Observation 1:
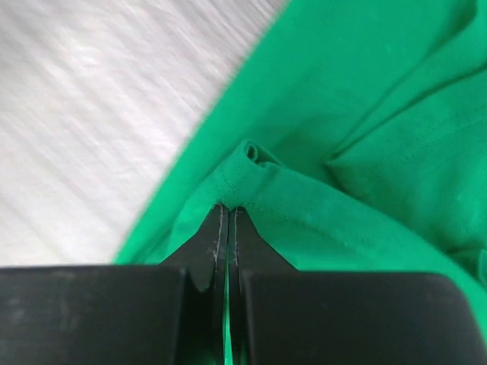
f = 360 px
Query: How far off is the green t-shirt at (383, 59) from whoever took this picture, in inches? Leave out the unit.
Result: 6.5
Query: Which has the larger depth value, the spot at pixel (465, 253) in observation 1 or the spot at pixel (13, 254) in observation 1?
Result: spot at pixel (13, 254) in observation 1
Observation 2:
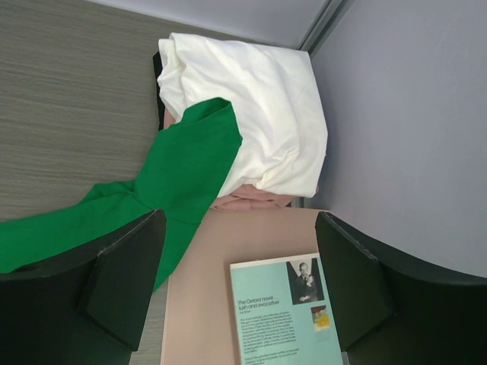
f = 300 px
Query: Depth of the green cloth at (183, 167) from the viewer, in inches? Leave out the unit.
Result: 13.5
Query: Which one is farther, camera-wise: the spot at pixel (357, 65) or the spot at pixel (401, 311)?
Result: spot at pixel (357, 65)
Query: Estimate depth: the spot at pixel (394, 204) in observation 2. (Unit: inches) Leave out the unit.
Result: 13.6
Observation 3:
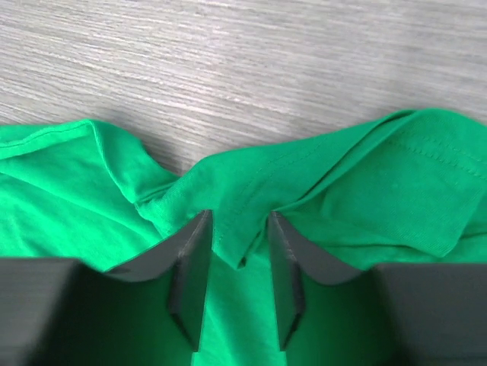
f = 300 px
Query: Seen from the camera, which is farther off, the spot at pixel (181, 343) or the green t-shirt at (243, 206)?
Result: green t-shirt at (243, 206)
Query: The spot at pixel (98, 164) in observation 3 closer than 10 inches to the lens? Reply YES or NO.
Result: YES.
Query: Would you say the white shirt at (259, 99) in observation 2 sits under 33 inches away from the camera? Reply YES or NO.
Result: YES.
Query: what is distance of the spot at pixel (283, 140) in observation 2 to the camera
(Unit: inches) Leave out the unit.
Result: 15.8
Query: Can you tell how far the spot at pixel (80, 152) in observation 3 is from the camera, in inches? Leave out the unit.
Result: 8.3
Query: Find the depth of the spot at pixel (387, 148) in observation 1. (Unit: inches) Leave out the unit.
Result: 6.9
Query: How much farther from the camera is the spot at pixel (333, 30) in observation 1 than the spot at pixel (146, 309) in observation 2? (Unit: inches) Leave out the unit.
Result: 1.6
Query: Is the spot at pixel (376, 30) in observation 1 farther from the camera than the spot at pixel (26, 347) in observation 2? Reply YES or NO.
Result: YES.
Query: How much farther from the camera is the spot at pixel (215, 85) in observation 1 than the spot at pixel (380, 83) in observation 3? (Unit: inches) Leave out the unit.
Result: 1.1
